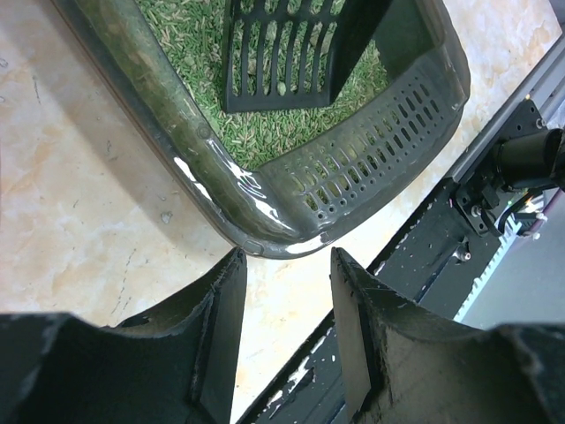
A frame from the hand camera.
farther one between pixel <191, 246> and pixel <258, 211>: pixel <191, 246>
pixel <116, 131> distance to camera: 251 mm
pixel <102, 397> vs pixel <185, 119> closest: pixel <102, 397>
